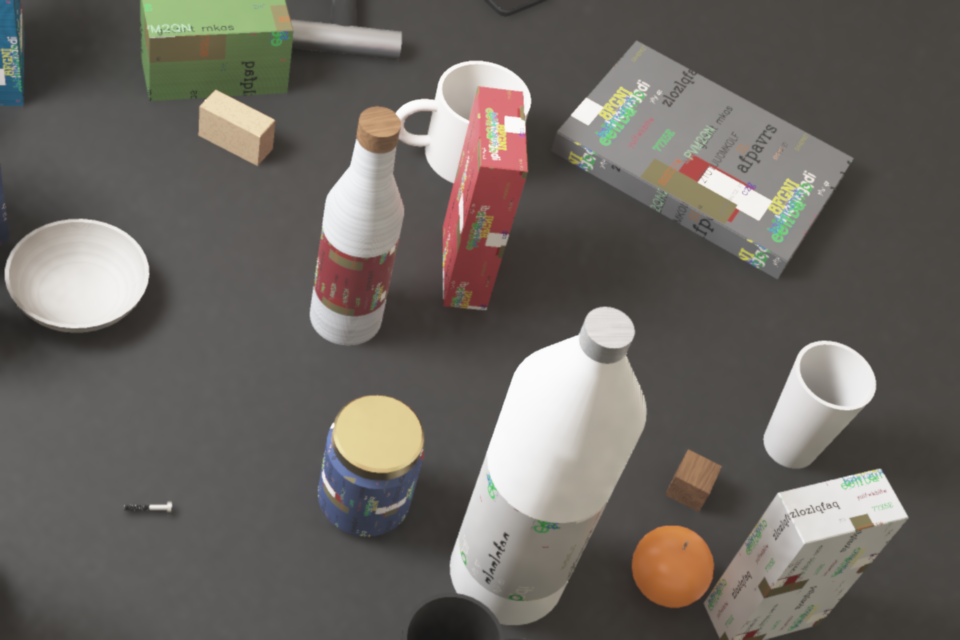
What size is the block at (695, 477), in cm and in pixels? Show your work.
Physical size: about 4.1 cm
Edges: (682, 503), (705, 458)
Apparent size = sqrt((705 - 682)^2 + (503 - 458)^2) = 51 px
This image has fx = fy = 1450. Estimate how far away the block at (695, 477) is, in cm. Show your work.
Distance from the camera = focal length * physical size / apparent size = 1450 * 4.1 / 51 = 116.6 cm
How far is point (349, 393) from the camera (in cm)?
116.7
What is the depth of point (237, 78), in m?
1.324
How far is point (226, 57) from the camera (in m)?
1.299
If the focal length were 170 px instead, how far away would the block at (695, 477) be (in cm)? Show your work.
Distance from the camera = focal length * physical size / apparent size = 170 * 4.1 / 51 = 13.7 cm
